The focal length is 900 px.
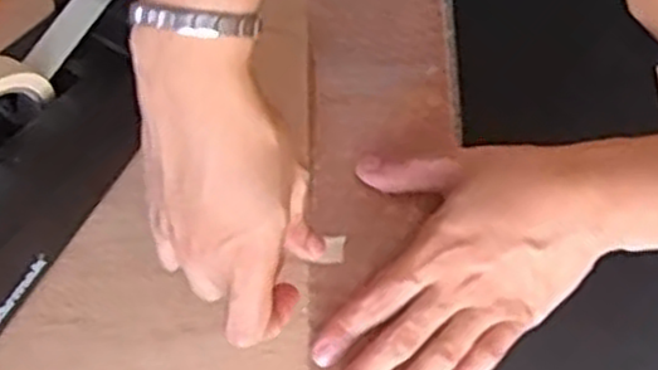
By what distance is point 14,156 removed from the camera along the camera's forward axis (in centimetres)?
44.7

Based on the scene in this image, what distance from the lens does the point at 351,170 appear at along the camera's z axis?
52.5 cm

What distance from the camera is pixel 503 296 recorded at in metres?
0.47

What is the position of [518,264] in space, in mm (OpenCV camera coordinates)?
(97, 40, 467)

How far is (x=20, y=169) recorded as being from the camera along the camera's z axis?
44.9 cm

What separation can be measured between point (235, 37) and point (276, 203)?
80mm

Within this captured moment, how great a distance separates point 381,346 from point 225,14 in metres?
0.19

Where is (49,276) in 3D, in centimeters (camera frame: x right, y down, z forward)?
(-15.8, 5.1, 51.1)

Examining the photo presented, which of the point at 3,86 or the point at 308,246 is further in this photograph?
the point at 308,246

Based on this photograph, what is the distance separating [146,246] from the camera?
1.696 feet

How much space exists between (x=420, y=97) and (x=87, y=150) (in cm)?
19.5

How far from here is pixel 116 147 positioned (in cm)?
50.2

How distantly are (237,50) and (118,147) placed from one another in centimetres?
14.3

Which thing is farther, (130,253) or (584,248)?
(130,253)

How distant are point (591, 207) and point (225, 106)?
0.18m

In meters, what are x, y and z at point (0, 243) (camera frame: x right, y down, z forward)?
(-0.165, 0.029, 0.452)

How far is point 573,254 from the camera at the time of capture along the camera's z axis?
0.47 m

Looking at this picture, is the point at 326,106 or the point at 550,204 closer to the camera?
the point at 550,204

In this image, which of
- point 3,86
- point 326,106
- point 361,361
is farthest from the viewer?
point 326,106

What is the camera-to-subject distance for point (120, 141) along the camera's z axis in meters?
0.50

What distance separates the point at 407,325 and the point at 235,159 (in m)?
0.13

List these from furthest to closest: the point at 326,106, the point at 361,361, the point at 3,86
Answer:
the point at 326,106 > the point at 361,361 > the point at 3,86

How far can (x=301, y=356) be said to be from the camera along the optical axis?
48.9cm
